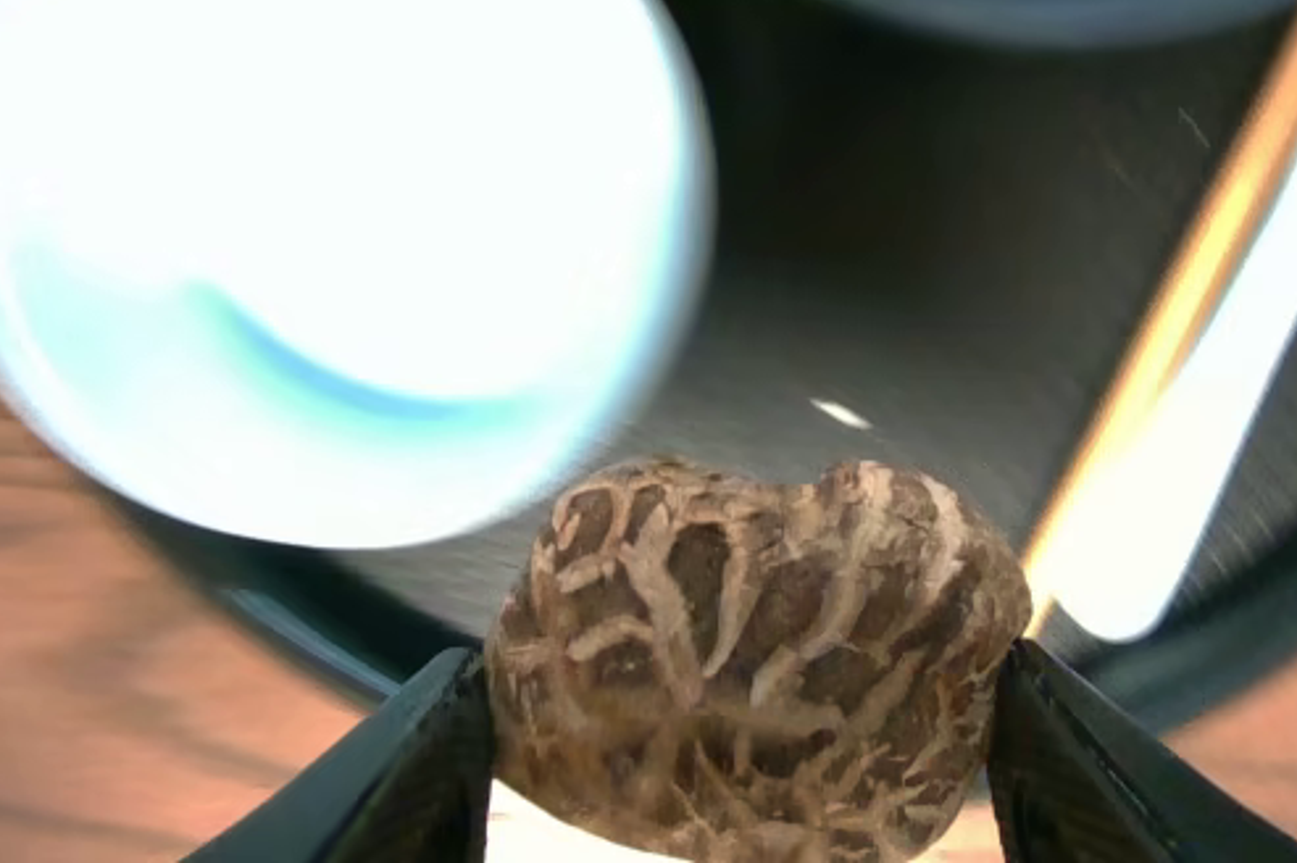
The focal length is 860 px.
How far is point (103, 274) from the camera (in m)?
0.157
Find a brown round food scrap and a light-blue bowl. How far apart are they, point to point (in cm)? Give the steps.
Brown round food scrap: at (764, 627), depth ≈ 7.8 cm
Light-blue bowl: at (290, 206), depth ≈ 18.1 cm
Gap across the image ≈ 11.5 cm
Depth gap = 18.1 - 7.8 = 10.3 cm
Straight-line distance = √(gap across the image² + depth gap²) = √(11.5² + 10.3²) = 15.4 cm
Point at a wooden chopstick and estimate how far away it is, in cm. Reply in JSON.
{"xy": [1211, 259], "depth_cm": 18.4}
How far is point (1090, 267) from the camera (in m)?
0.189
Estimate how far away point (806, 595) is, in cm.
7.8
